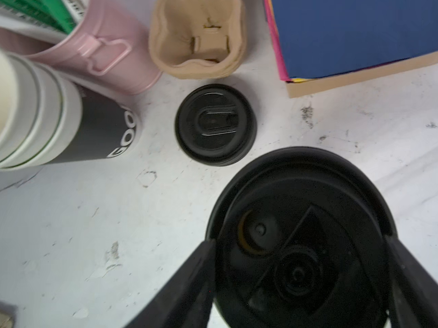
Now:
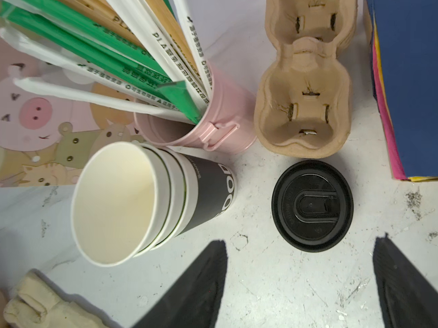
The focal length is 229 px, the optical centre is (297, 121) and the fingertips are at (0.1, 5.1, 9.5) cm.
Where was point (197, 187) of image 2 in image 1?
[80, 105]
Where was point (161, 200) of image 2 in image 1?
[25, 100]
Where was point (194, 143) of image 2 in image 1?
[74, 60]
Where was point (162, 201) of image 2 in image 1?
[25, 102]
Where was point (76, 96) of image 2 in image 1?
out of view
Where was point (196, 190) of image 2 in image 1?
[79, 108]
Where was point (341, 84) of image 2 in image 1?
[234, 7]
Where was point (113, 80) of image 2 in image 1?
out of view
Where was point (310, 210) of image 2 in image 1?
[212, 125]
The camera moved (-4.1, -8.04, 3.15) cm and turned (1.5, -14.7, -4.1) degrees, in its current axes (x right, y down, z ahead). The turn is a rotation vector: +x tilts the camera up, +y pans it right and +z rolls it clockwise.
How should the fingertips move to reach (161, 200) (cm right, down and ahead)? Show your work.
In image 1: (25, 100)
Lens distortion: small
With the camera's turn undone = (25, 100) rotated by (-1.5, 14.7, 4.1) degrees = (137, 96)
Disparity in y = 96 - 200 = -104 px
Pixels from centre = 96 - 121 = -25 px
Depth = (focal length * move down - pixels from centre * move ahead) / disparity = (229 * (-8.04) - (-25) * 3.15) / (-104) = (-1841.16 - (-78.75)) / (-104) = -1762.41 / (-104) = 16.9 cm
Right of the camera ~ -10.0 cm
Down from the camera ~ 5.4 cm
Offset = (right, down, depth) - fingertips = (-10.0, 5.4, 16.9) - (0.1, 5.1, 9.5) = (-10.1, 0.3, 7.4) cm
Between the fingers? no
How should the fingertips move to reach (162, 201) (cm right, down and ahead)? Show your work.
In image 1: (25, 102)
Lens distortion: small
With the camera's turn undone = (25, 102) rotated by (-1.5, 14.7, 4.1) degrees = (137, 98)
Disparity in y = 98 - 201 = -103 px
Pixels from centre = 98 - 121 = -23 px
Depth = (focal length * move down - pixels from centre * move ahead) / disparity = (229 * (-8.04) - (-23) * 3.15) / (-103) = (-1841.16 - (-72.45)) / (-103) = -1768.71 / (-103) = 17.2 cm
Right of the camera ~ -10.2 cm
Down from the camera ~ 5.6 cm
Offset = (right, down, depth) - fingertips = (-10.2, 5.6, 17.2) - (0.1, 5.1, 9.5) = (-10.3, 0.5, 7.7) cm
Between the fingers? no
